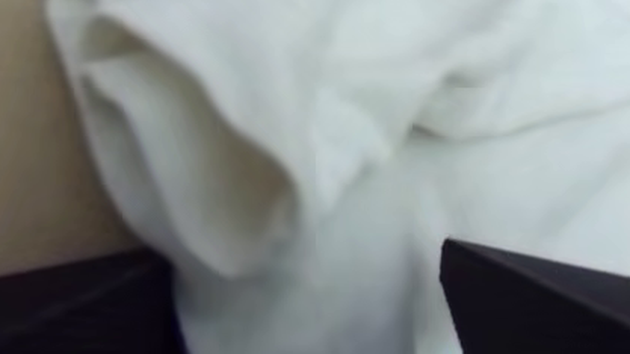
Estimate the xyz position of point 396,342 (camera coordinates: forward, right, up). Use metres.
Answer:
(0.120, 0.019, -0.040)

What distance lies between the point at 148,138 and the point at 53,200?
0.03 metres

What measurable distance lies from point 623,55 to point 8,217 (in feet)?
0.72

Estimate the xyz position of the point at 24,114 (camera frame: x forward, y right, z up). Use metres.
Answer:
(0.100, -0.063, 0.012)

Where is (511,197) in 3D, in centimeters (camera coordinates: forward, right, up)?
(15.1, 5.9, -0.7)

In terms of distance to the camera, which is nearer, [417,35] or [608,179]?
[417,35]

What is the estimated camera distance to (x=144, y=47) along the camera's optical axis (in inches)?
3.99

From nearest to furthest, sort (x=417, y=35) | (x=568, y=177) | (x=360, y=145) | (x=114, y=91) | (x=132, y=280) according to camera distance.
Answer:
(x=132, y=280) < (x=114, y=91) < (x=360, y=145) < (x=417, y=35) < (x=568, y=177)

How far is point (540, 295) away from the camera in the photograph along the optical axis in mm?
68

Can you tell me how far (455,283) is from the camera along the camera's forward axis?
0.324 feet

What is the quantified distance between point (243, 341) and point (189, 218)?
30 mm

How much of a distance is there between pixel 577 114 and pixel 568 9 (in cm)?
4.1

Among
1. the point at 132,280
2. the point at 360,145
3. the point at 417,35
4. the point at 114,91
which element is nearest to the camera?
the point at 132,280

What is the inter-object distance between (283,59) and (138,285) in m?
0.06

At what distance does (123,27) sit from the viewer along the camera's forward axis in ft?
0.33

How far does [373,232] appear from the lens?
0.12m

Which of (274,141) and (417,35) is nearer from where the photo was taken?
(274,141)

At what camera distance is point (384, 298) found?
121 mm

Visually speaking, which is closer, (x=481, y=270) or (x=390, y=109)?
(x=481, y=270)

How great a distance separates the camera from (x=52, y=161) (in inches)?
3.99

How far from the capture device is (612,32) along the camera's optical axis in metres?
0.18

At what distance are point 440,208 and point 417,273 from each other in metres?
0.02

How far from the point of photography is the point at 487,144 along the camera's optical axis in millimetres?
151
